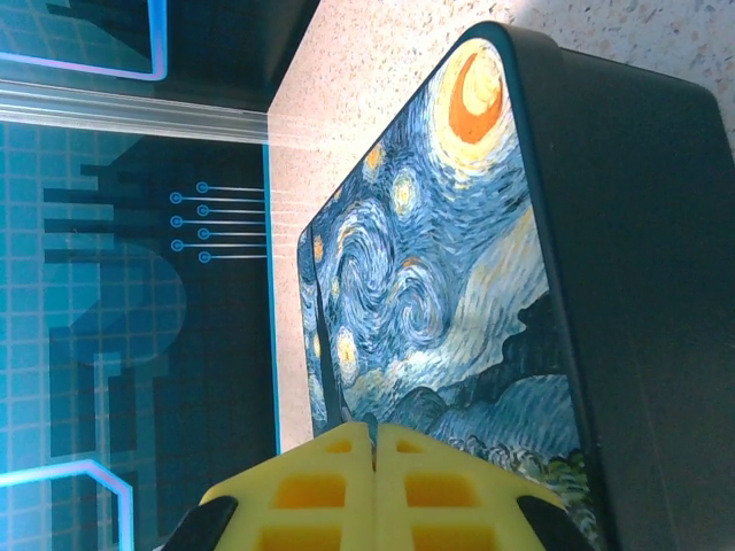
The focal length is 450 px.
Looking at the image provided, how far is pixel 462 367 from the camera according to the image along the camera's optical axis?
0.11 meters

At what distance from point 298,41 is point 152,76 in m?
0.21

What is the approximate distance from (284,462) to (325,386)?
0.437 ft

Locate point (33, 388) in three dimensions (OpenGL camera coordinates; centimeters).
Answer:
(-44.9, -14.5, -59.5)

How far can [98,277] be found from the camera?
0.64 metres

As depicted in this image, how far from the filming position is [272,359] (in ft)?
2.37

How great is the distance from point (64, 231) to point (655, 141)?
71.9 centimetres

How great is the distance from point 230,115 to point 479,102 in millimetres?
682

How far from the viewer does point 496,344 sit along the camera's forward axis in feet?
0.32

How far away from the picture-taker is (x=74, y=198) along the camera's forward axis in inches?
24.84

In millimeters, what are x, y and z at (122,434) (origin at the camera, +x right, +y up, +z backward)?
(-350, -219, -631)

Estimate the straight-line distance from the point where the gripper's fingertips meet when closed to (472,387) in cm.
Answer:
2.8

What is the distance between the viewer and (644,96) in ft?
0.34

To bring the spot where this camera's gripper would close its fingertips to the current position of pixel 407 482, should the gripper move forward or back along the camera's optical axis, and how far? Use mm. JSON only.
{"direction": "back", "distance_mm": 24}

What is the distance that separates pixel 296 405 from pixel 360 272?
1.402 ft

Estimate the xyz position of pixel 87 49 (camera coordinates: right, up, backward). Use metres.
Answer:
(-0.336, 0.275, -0.531)

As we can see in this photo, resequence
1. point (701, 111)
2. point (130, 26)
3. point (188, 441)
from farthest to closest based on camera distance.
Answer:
1. point (188, 441)
2. point (130, 26)
3. point (701, 111)

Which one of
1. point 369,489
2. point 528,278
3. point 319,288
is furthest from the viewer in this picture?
point 319,288

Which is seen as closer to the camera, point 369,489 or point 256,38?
point 369,489

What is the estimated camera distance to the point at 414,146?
12.4cm

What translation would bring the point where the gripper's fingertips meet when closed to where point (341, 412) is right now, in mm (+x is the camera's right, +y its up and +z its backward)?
(-13, -21, -95)

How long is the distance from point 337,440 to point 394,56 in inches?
11.04

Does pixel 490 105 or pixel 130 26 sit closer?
pixel 490 105

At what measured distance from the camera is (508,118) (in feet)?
0.29

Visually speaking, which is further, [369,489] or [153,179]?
[153,179]

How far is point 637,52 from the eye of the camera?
144 mm

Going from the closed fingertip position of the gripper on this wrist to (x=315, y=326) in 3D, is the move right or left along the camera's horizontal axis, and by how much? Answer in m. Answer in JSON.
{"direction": "left", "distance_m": 0.027}
